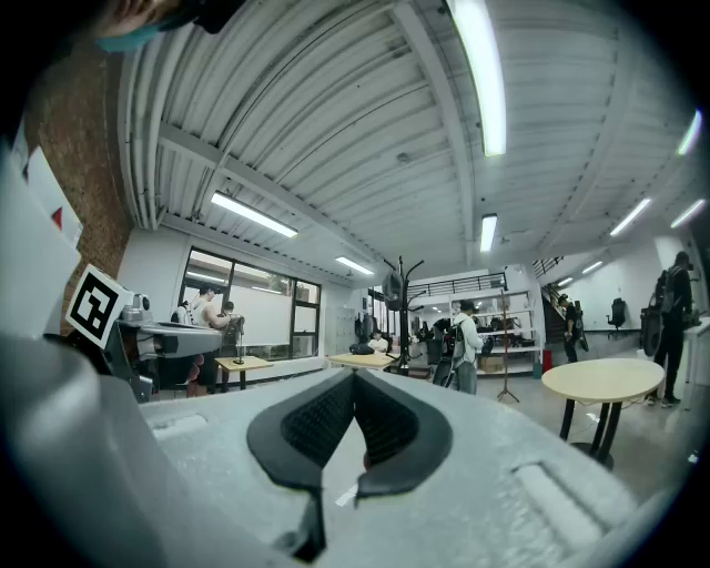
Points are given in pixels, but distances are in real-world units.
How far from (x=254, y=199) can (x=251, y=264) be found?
1776 mm

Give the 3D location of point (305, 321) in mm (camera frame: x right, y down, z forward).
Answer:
(-1524, 891, 4328)

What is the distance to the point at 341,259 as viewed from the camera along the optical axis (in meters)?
3.005

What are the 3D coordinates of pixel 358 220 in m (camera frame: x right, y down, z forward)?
(-0.049, -1.040, 2.438)

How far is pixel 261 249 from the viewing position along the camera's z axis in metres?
3.138

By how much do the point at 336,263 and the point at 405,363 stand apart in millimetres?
3470

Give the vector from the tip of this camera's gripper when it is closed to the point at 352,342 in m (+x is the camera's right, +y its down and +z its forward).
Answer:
(-0.289, 1.573, 4.764)

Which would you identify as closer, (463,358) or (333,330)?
(463,358)

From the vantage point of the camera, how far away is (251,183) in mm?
1414

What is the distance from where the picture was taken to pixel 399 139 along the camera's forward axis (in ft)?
3.938

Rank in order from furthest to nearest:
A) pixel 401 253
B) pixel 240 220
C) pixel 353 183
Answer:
pixel 401 253
pixel 240 220
pixel 353 183

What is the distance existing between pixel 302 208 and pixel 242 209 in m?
0.732

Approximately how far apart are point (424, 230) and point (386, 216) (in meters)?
0.772

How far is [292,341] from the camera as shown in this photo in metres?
3.887

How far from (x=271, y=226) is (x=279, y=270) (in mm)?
2012

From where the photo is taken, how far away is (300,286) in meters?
4.281

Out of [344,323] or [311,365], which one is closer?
[311,365]

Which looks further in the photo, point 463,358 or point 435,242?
point 435,242

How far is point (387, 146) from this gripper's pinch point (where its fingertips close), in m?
1.843

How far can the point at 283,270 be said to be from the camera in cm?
383.5

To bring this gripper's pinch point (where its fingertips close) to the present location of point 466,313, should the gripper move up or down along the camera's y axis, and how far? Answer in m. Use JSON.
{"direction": "down", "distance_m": 0.275}

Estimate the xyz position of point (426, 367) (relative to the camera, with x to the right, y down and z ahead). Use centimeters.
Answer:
(161.7, 200.0, 381.5)

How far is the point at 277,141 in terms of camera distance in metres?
1.152

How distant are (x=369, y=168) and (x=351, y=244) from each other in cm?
143.1

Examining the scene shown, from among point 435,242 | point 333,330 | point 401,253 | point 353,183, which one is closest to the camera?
point 353,183

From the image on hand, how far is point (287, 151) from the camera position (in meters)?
1.273

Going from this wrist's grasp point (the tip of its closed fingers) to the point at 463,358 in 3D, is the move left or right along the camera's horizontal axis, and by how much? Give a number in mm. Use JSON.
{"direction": "right", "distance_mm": 1231}
